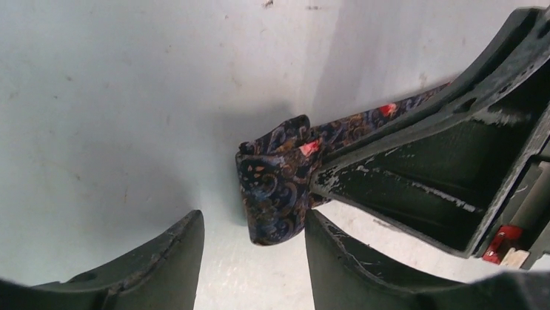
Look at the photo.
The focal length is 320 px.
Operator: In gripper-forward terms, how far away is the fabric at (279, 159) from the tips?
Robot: 1.6 cm.
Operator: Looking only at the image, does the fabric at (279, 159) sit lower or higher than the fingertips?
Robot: Higher.
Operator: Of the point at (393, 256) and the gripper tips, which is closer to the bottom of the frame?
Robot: The point at (393, 256).
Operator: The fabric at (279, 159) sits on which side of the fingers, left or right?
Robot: Right.
